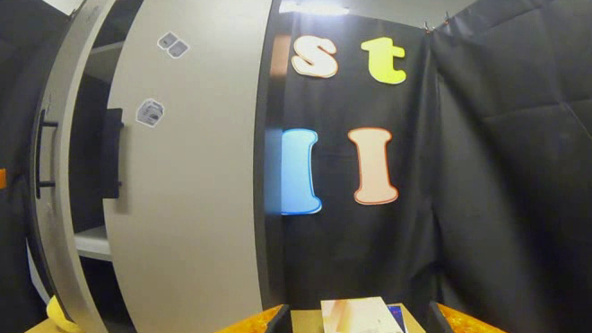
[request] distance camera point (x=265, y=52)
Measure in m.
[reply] The camera is separated from point (x=265, y=52) by 0.419 meters.
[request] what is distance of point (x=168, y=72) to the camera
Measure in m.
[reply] Relative to the camera, point (x=168, y=72) sits at a depth of 0.401 meters.
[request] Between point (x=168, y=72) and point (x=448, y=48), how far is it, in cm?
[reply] The straight-line distance between point (x=448, y=48) and point (x=168, y=72) is 108.6 centimeters.
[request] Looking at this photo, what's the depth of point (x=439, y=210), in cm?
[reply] Measured from the camera, point (x=439, y=210) is 96.4 centimeters away.
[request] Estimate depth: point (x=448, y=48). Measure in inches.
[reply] Measured from the camera, point (x=448, y=48) is 38.6 inches away.
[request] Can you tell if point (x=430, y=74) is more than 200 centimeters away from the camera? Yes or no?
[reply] No.
